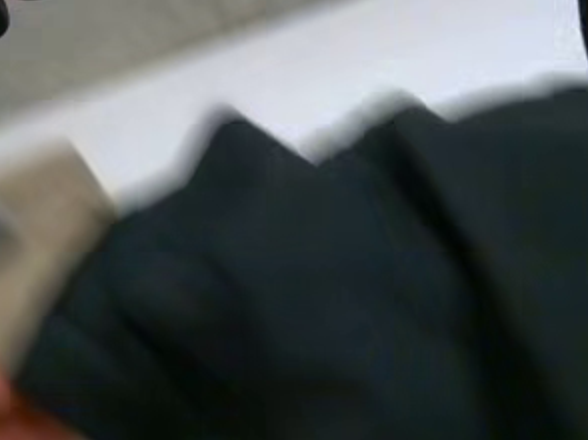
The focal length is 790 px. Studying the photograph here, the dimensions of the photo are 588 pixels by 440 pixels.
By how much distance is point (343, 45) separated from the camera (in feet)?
2.342

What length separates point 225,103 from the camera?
26.35 inches

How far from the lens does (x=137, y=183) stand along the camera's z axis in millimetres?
598

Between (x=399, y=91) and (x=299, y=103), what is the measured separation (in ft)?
0.269

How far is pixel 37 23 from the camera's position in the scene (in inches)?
27.17

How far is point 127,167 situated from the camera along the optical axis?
0.617 m

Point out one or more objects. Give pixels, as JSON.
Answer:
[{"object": "navy garment", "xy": [485, 423]}]

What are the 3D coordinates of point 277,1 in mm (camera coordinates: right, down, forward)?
(-17, -214, 767)

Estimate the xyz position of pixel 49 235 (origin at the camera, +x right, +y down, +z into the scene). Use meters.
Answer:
(-0.141, 0.009, 0.446)

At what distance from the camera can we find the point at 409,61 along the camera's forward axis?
0.676 metres

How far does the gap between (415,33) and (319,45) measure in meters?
0.087

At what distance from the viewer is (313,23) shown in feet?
2.497

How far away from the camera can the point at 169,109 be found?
675 millimetres
